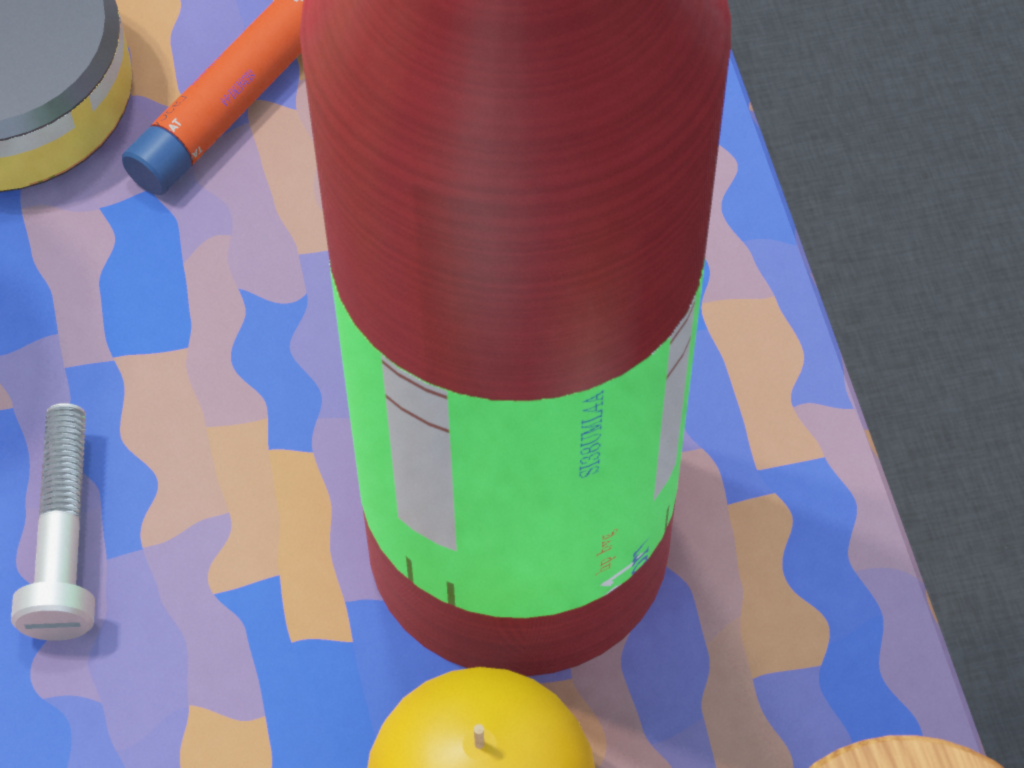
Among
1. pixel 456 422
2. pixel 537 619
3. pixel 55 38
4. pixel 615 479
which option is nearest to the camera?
pixel 456 422

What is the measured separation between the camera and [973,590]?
1.54m

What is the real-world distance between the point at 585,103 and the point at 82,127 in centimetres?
32.1

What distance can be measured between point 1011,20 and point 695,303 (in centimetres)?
134.6

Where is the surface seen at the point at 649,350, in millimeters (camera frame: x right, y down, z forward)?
(31, -8, 510)

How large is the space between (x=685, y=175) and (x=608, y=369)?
0.06 meters

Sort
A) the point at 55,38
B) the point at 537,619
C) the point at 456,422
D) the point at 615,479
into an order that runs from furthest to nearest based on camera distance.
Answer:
the point at 55,38 > the point at 537,619 > the point at 615,479 > the point at 456,422

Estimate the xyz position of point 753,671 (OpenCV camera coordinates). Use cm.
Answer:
(6.8, 8.1, 64.1)

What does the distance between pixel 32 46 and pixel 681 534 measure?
0.25m

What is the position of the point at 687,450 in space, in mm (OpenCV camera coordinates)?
(52, 20, 677)

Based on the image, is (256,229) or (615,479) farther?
(256,229)

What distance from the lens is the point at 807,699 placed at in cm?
63.7

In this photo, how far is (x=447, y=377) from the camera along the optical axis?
1.652ft

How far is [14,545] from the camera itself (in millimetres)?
662

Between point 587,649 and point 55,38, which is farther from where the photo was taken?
point 55,38

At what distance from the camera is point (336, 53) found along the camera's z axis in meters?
0.45

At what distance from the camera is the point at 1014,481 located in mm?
1587

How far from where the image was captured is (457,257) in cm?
46.0

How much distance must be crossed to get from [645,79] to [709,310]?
0.888ft

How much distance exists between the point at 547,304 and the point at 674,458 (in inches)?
4.82

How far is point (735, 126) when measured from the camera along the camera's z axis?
738 millimetres

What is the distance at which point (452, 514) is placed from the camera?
0.56m
